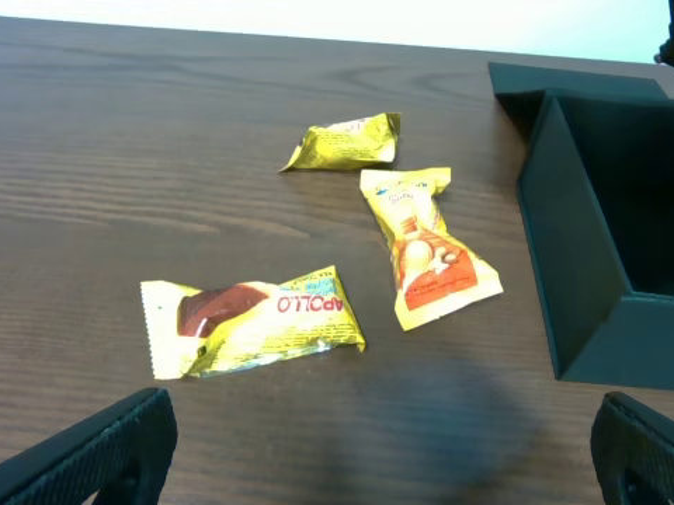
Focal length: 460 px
Judging by eye, the spot at x=552, y=293 is 265 mm from the camera.
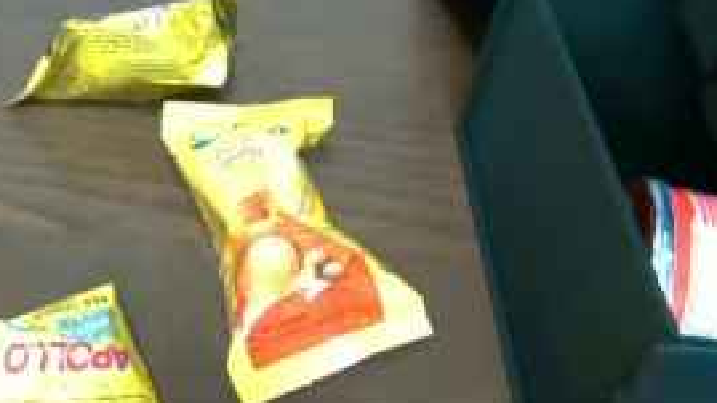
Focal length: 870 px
Judging by eye, the spot at x=638, y=12 is 359 mm from the camera.
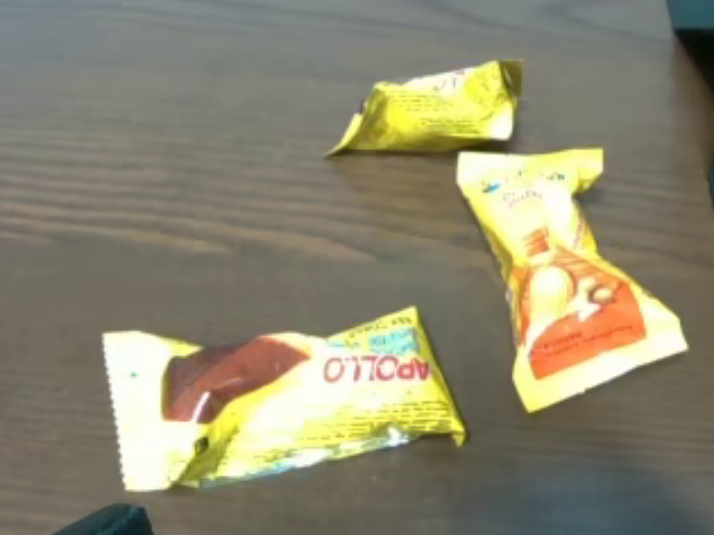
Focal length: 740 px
Judging by eye, the spot at x=284, y=66 is 442 mm from the camera.
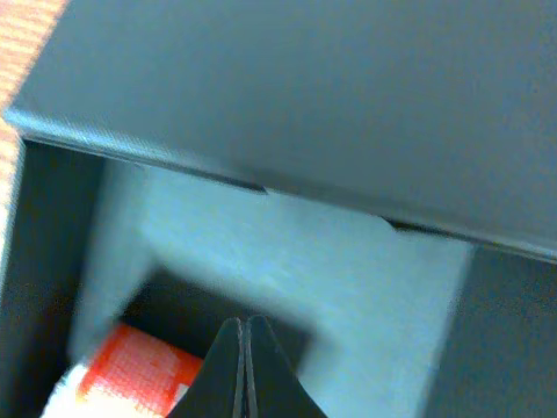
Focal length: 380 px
Judging by eye, the spot at x=170, y=396 is 154 mm from the camera.
